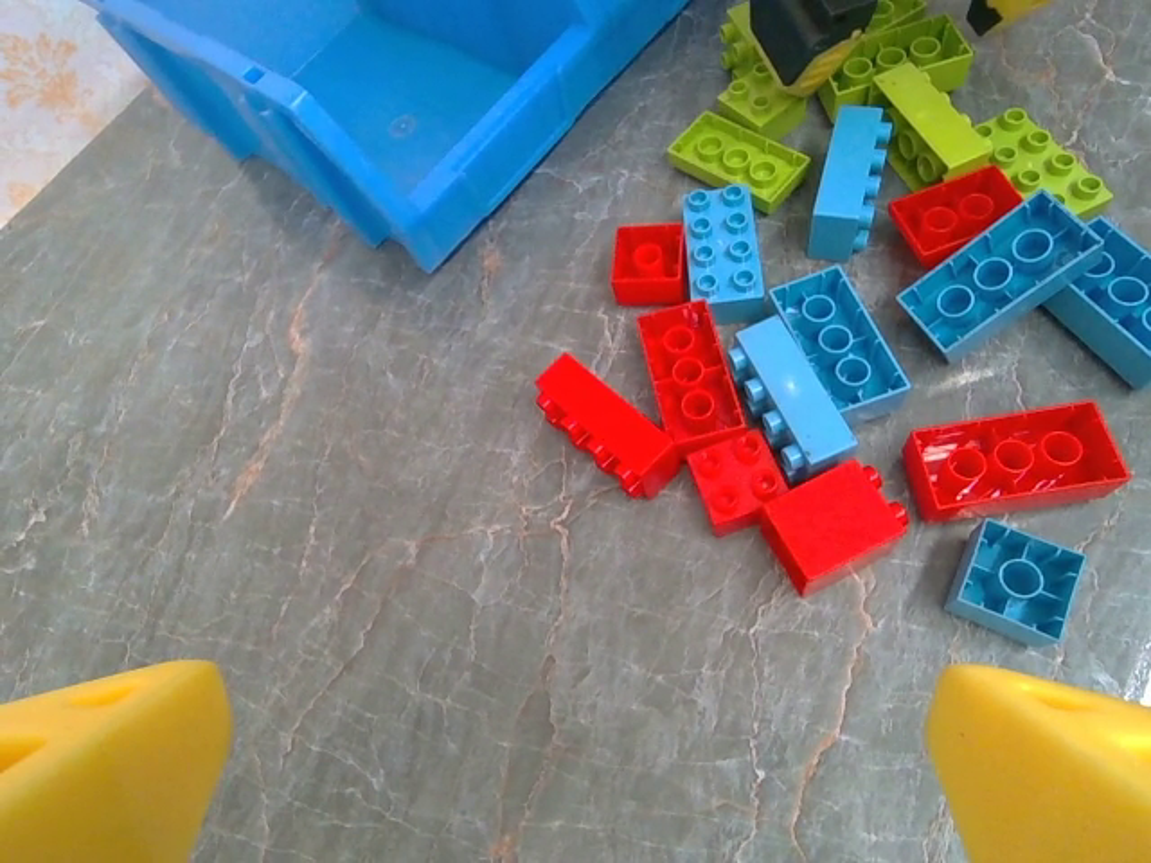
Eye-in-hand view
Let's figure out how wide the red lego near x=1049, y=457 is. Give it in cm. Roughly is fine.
About 3 centimeters.

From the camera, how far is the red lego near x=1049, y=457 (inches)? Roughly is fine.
Around 10 inches.

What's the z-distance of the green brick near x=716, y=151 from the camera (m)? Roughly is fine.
Roughly 0.35 meters from the viewpoint.

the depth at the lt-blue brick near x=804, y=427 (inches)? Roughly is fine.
Approximately 10 inches.

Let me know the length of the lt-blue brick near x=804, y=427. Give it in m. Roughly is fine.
About 0.07 meters.

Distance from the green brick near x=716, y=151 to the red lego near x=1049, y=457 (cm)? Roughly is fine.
roughly 21 centimeters

